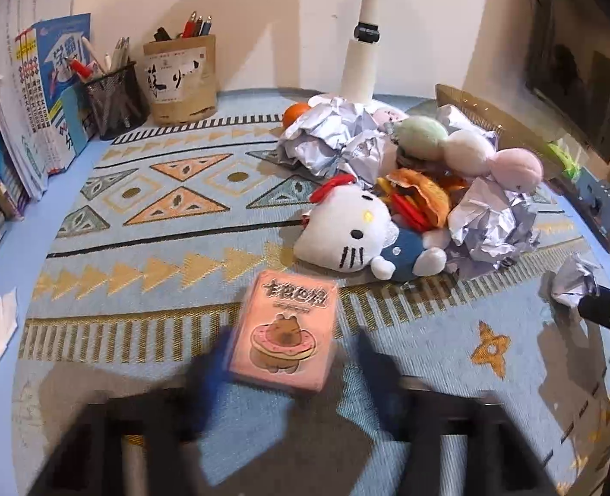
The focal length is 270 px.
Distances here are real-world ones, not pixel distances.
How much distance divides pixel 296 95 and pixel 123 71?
0.876 ft

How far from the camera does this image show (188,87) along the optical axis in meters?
0.258

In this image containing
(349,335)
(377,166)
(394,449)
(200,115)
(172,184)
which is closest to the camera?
(394,449)

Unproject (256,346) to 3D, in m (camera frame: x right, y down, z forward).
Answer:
(-0.020, 0.041, 0.103)

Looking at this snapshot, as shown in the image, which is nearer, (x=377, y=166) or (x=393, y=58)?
(x=377, y=166)

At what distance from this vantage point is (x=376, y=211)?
141mm

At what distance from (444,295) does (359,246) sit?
0.239 feet

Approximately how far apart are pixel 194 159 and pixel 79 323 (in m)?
0.182

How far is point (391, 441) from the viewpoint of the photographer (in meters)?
0.096

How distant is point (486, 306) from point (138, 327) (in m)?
0.223

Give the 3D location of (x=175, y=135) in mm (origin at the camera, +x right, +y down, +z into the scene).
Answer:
(-153, -138, 271)

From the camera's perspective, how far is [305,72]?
35.6cm

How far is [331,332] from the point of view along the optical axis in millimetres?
110

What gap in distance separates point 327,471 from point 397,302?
102mm

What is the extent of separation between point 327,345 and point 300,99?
0.386 meters

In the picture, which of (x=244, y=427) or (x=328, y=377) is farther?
(x=328, y=377)

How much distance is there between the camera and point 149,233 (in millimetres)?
166

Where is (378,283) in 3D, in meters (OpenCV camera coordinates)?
(0.045, 0.021, 0.158)

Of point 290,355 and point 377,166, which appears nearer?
point 290,355

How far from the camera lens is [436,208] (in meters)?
0.142

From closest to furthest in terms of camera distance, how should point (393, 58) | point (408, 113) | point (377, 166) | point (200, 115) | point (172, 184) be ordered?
point (377, 166)
point (172, 184)
point (200, 115)
point (393, 58)
point (408, 113)

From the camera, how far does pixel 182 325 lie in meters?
0.126

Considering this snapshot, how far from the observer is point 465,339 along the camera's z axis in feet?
0.445
